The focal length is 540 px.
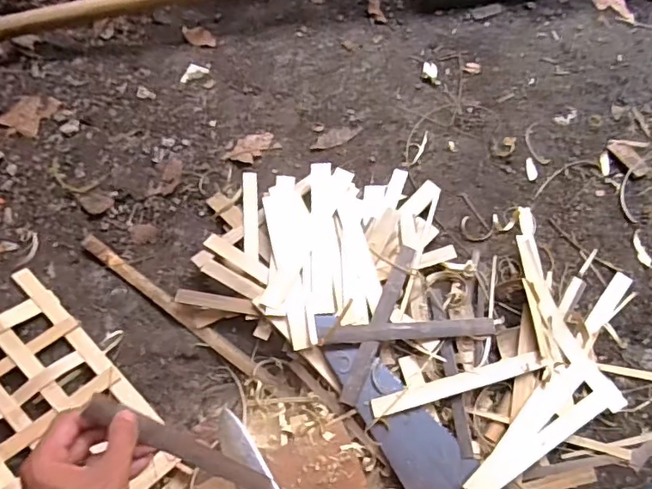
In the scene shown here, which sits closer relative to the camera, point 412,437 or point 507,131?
point 412,437

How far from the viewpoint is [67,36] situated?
38.34 inches

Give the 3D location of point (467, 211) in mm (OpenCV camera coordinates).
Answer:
(206, -47, 778)

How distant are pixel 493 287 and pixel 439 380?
0.14 metres

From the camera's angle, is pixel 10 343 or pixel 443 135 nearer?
pixel 10 343

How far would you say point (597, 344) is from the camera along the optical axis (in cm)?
68.6

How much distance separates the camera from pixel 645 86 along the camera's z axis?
857 millimetres

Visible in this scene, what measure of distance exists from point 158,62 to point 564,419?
816 mm

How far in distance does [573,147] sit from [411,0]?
1.235ft

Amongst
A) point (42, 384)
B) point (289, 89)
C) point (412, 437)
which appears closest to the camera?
point (412, 437)

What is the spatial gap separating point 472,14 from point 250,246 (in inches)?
21.95

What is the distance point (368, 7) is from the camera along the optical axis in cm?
96.2

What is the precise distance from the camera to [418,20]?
944mm

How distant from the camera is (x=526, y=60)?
0.89 meters

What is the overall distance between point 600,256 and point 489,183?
0.19 metres

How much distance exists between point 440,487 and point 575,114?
605 mm

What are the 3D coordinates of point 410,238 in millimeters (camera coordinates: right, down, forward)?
(119, -8, 755)

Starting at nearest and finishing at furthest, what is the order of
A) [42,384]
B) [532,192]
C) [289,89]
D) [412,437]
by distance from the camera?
[412,437]
[42,384]
[532,192]
[289,89]

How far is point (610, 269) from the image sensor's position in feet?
2.36

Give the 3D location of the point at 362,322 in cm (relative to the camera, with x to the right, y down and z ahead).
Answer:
(4.7, 9.9, 68.5)

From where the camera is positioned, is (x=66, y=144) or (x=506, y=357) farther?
(x=66, y=144)

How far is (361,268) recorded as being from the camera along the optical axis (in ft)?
2.37

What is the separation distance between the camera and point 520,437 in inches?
23.90
